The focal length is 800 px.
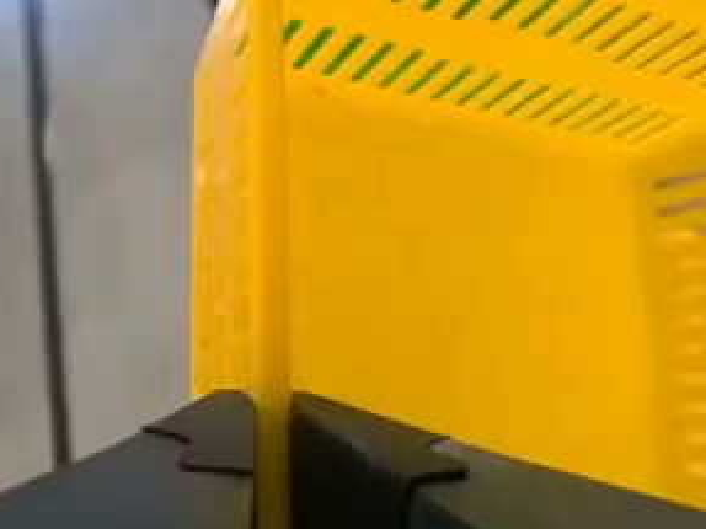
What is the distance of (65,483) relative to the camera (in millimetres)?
58

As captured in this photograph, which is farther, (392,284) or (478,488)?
(392,284)

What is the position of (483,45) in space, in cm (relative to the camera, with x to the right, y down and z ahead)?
(3.1, -5.4, 20.7)

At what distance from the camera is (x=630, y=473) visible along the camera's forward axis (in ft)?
0.763

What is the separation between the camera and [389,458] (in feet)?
0.235

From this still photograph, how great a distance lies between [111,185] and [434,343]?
5.222ft

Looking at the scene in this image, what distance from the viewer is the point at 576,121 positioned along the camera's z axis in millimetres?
240

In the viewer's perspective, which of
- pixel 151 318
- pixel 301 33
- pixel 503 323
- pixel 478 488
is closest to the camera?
pixel 478 488

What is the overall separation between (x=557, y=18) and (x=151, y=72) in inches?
62.39

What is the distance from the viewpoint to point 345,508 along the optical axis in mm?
76

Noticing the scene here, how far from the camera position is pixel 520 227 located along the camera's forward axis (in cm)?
23.2

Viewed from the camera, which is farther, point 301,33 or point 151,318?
point 151,318

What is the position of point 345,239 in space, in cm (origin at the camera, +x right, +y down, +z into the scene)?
(-0.3, -0.6, 20.2)

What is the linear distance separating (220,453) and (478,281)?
0.509 feet

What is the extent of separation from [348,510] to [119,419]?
1.629m

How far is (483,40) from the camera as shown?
0.207 meters

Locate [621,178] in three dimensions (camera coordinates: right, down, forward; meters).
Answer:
(0.078, -0.025, 0.257)

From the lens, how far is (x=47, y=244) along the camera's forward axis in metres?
1.783

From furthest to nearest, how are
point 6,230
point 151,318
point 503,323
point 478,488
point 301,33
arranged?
point 6,230 → point 151,318 → point 503,323 → point 301,33 → point 478,488

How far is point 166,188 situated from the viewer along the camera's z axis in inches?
63.39

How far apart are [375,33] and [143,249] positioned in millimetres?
1488

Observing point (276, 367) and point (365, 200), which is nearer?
point (276, 367)

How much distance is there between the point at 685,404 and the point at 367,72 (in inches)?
5.08
